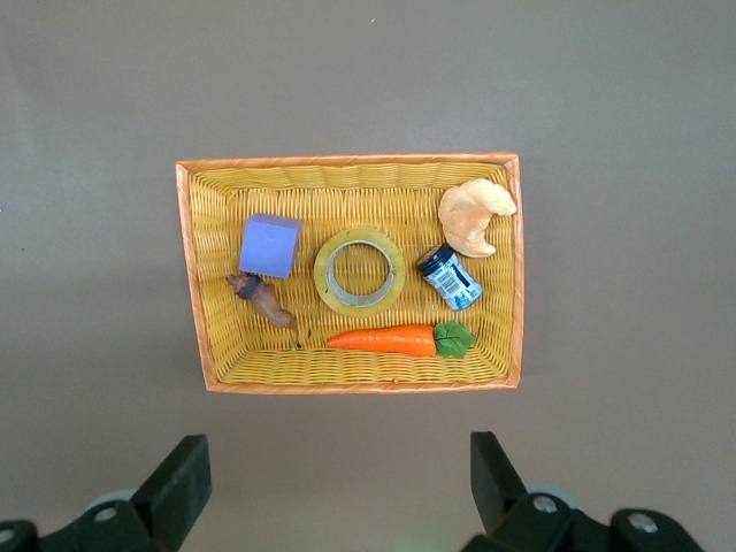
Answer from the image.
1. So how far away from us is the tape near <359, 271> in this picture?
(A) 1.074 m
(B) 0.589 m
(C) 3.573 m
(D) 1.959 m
B
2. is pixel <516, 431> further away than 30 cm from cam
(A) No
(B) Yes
B
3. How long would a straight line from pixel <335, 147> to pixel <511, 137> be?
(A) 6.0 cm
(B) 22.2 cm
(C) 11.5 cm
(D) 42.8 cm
B
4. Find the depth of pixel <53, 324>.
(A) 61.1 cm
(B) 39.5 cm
A
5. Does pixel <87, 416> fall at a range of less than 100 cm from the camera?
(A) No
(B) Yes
B
